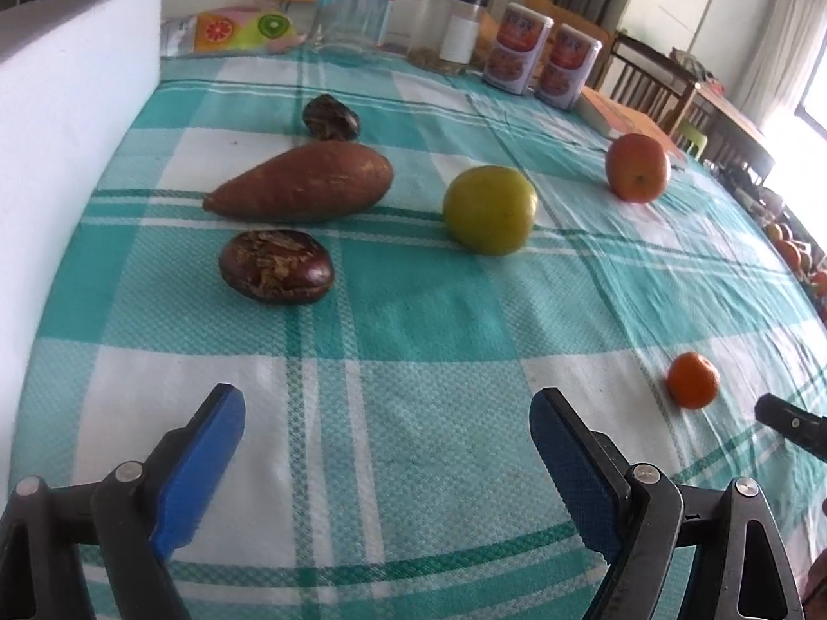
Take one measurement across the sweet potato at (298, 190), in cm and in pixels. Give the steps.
Actual size: about 3.5 cm
Edge pixels: (288, 151), (306, 222)
Size in pixels = sqrt((306 - 288)^2 + (222 - 151)^2) = 73 px
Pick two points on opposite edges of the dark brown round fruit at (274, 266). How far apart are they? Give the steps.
Actual size: about 4.3 cm
Edge pixels: (219, 266), (332, 266)
Size in pixels = 332 - 219 = 113 px
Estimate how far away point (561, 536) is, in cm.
11.4
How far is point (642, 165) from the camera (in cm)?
29.1
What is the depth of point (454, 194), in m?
0.196
